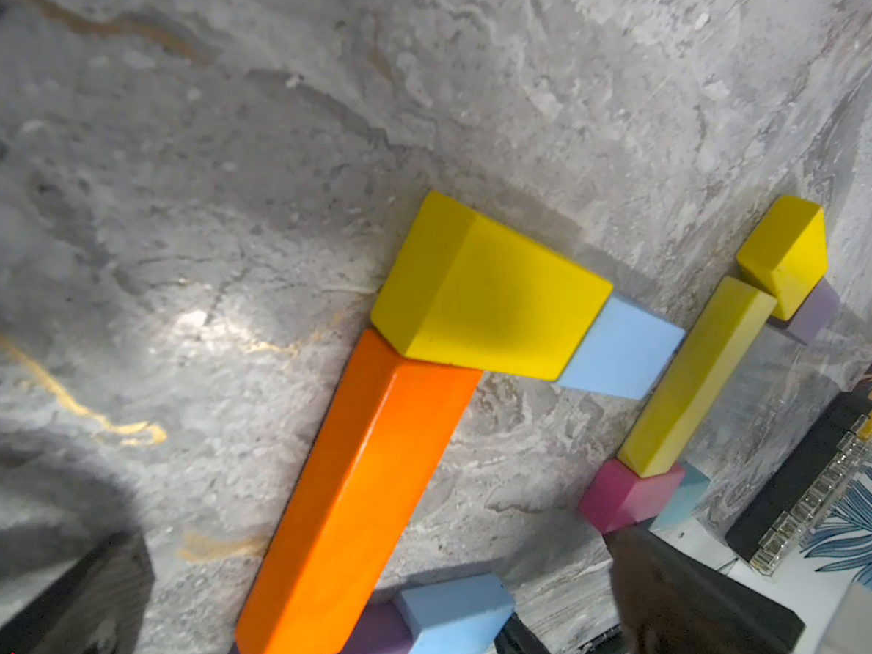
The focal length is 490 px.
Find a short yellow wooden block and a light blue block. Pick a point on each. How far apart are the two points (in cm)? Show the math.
Short yellow wooden block: pixel (485, 302), depth ≈ 10.3 cm
Light blue block: pixel (627, 348), depth ≈ 14.9 cm
Difference in the image plane ≈ 5.5 cm
Depth difference = 14.9 - 10.3 = 4.6 cm
Total distance = √(difference in the image plane² + depth difference²) = √(5.5² + 4.6²) = 7.2 cm
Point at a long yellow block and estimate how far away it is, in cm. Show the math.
Location: (730, 323)
Edge pixels: (635, 472), (752, 286)
Span in the image = √((752 - 635)² + (472 - 286)²) = 220 px
Actual span ≈ 8.8 cm
Depth = focal length · actual span / span in the image = 490 · 8.8 / 220 = 19.6 cm
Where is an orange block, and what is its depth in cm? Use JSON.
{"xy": [402, 400], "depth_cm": 10.5}
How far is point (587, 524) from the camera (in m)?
0.25
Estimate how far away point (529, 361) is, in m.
0.12
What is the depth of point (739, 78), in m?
0.15
